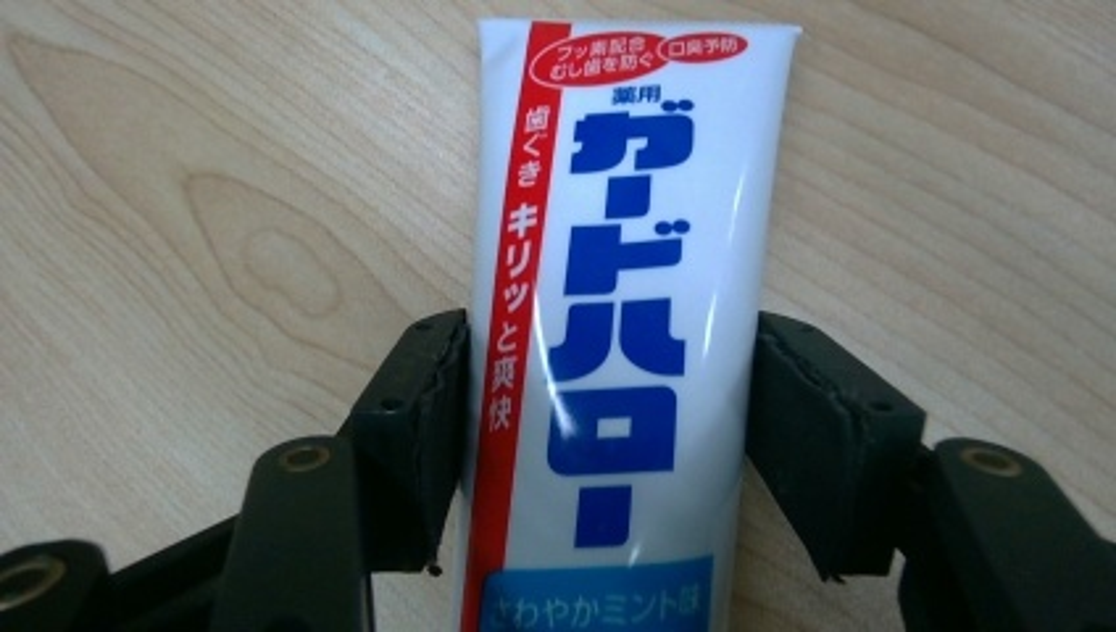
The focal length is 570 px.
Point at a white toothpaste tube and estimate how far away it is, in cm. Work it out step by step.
Position in the image: (633, 109)
Opposite edges: (472, 321), (753, 334)
Apparent size = sqrt((753 - 472)**2 + (334 - 321)**2) = 281 px
Physical size ~ 4.1 cm
Distance from the camera = focal length * physical size / apparent size = 570 * 4.1 / 281 = 8.3 cm
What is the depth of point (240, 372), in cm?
11.5
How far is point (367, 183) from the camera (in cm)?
11.8
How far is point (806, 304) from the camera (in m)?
0.11
